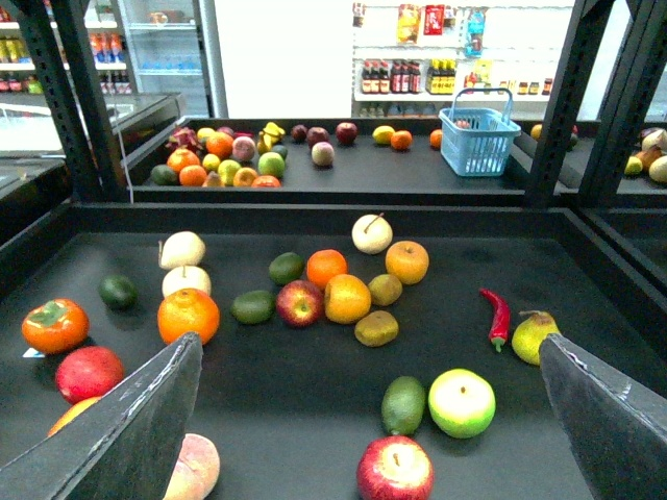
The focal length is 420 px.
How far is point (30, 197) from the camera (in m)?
0.903
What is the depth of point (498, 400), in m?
0.587
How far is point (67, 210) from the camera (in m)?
0.963
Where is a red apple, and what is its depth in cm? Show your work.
Position in the image: (395, 470)
Edge pixels: (357, 467), (433, 467)
Span in pixels = 433 - 357 = 76 px
Actual span ≈ 8.1 cm
Depth = focal length * actual span / span in pixels = 420 * 8.1 / 76 = 44.8 cm
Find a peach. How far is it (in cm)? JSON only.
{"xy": [193, 467], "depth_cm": 44.2}
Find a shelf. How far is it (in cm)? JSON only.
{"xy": [584, 271], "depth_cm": 86.2}
